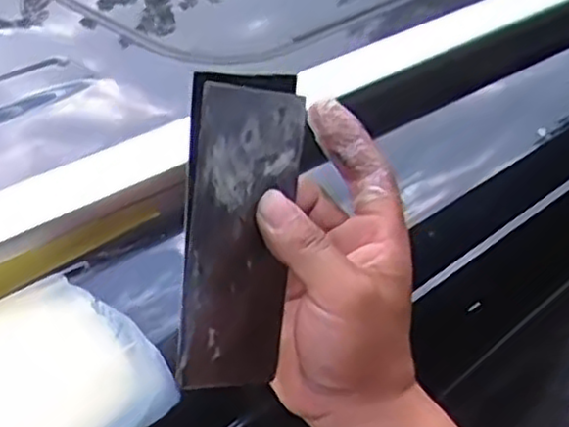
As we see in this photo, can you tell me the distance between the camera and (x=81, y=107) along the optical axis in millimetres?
615

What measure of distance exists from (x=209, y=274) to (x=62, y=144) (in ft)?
1.197

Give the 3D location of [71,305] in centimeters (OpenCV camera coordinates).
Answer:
(-11.1, 4.7, 37.0)

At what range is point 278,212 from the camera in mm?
333

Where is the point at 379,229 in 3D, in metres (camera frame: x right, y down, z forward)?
(0.043, 0.008, 0.350)

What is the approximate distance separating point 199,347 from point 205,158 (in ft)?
0.259

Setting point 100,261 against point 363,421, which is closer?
point 363,421

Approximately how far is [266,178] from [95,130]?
326mm

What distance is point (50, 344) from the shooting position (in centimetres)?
36.0

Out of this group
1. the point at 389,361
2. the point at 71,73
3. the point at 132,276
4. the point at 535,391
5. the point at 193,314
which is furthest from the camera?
the point at 71,73

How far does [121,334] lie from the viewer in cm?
36.0

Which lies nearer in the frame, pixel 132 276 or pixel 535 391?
pixel 132 276

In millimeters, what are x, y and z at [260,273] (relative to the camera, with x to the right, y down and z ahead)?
(-11, 28, 343)

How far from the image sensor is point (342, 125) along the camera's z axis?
1.177ft

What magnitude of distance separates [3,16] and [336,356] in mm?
492

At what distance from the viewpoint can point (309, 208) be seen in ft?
1.209

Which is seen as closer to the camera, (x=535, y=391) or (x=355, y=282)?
(x=355, y=282)

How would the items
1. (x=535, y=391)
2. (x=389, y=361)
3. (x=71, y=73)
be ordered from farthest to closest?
(x=71, y=73)
(x=535, y=391)
(x=389, y=361)

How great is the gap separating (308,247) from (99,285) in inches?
4.98

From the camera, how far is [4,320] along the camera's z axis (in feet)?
1.205

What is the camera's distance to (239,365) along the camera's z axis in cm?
33.1

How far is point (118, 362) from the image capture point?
0.351m

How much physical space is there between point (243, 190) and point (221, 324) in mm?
60
